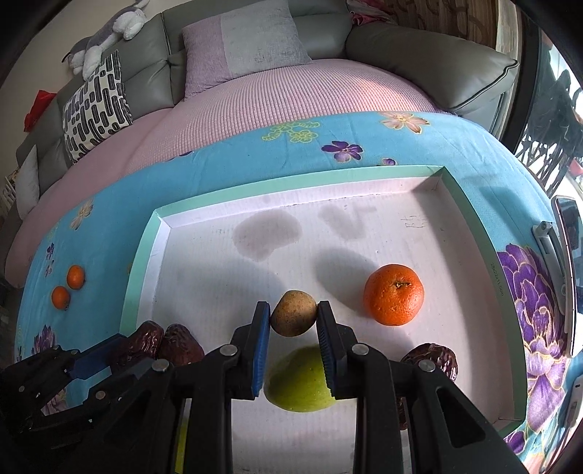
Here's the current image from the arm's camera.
<question>Find the true width of the small brownish fruit @ (293, 317). I need it in centimetres.</question>
<answer>2.2</answer>
<question>how far away is the orange @ (394, 299) from the green fruit @ (301, 383)
I need it in centimetres.</question>
<answer>6.8</answer>
<question>Estimate depth: the orange. I need it in centimetres.</question>
<answer>11.5</answer>
